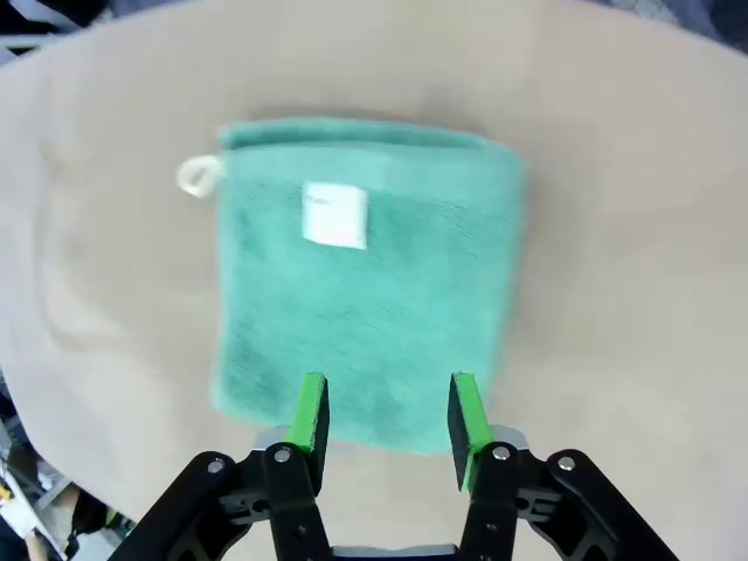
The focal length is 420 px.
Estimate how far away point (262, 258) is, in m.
0.235
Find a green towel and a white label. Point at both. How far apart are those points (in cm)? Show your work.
Green towel: at (390, 316), depth ≈ 22.0 cm
White label: at (333, 207), depth ≈ 21.0 cm
Difference in the image plane ≈ 6.2 cm
Depth difference = 22.0 - 21.0 = 1.0 cm
Straight-line distance = √(difference in the image plane² + depth difference²) = √(6.2² + 1.0²) = 6.3 cm
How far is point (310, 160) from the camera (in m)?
0.208
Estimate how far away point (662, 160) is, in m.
0.176
